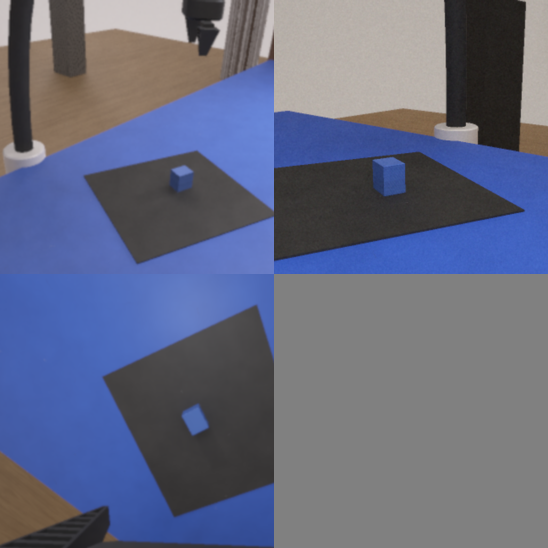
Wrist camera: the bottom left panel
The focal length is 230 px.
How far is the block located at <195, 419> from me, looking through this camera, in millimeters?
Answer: 342
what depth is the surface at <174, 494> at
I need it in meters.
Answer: 0.41
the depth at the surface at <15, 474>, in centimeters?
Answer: 146
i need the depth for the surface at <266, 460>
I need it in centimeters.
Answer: 36
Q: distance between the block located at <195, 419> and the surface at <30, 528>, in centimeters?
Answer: 154
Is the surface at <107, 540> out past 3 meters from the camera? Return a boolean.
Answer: False
